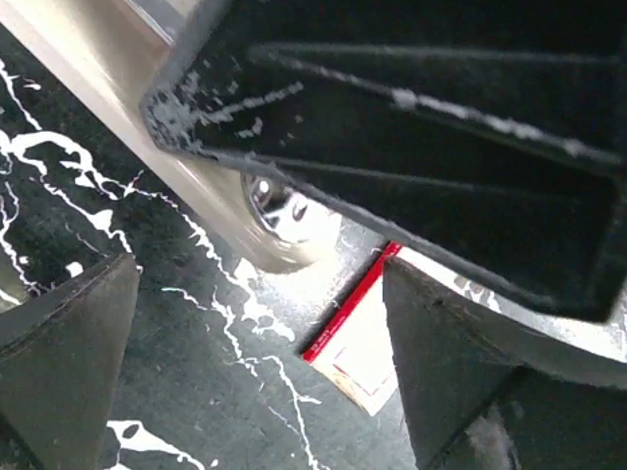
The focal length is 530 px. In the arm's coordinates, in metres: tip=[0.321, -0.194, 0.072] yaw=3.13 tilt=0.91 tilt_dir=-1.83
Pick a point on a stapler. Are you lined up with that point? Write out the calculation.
Stapler: at (87, 77)
Where the gripper would land if lowered straight down: (210, 251)
Offset right in the picture ≈ -0.045 m
Offset up in the picture ≈ 0.041 m
Picture right, in the arm's axes = (cos(yaw), sin(yaw)) = (cos(3.13), sin(3.13)) = (-1.000, 0.012)
Picture up, in the arm's axes = (-sin(yaw), cos(yaw)) = (-0.012, -1.000)
Move = offset right * picture right + offset up * picture up = -0.045 * (-1.000, 0.012) + 0.041 * (-0.012, -1.000) = (0.045, -0.042) m
New position = tip + move = (0.321, -0.194) + (0.045, -0.042) = (0.366, -0.236) m
Length of the move = sqrt(0.045^2 + (-0.042)^2) = 0.062 m
Lined up (within 0.02 m)? 0.062 >= 0.02, so no
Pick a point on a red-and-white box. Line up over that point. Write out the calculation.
Red-and-white box: at (357, 339)
Where the gripper would land if lowered straight down: (210, 251)
Offset right in the picture ≈ 0.060 m
Offset up in the picture ≈ -0.036 m
Picture right, in the arm's axes = (cos(yaw), sin(yaw)) = (cos(3.13), sin(3.13)) = (-1.000, 0.012)
Picture up, in the arm's axes = (-sin(yaw), cos(yaw)) = (-0.012, -1.000)
Move = offset right * picture right + offset up * picture up = 0.060 * (-1.000, 0.012) + (-0.036) * (-0.012, -1.000) = (-0.060, 0.037) m
New position = tip + move = (0.321, -0.194) + (-0.060, 0.037) = (0.261, -0.157) m
Length of the move = sqrt((-0.060)^2 + 0.037^2) = 0.070 m
Lined up already (within 0.02 m)? 0.070 >= 0.02, so no
